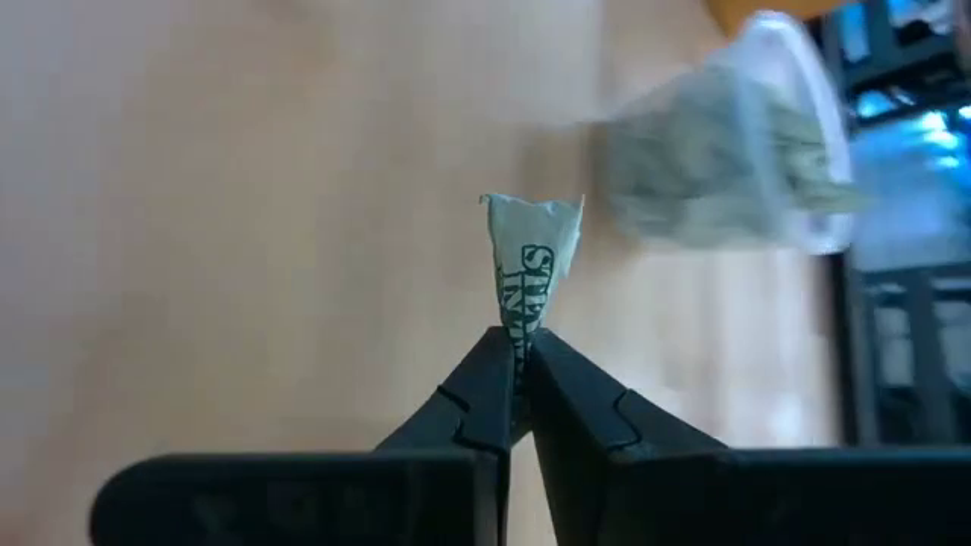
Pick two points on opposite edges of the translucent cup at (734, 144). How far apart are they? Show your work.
Physical span ≈ 12.8 cm
Opposite edges: (597, 172), (842, 122)
Apparent span = √((842 − 597)² + (172 − 122)²) = 250 px
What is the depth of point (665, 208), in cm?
23.0
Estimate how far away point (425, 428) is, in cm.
6.4
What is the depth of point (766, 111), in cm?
19.7
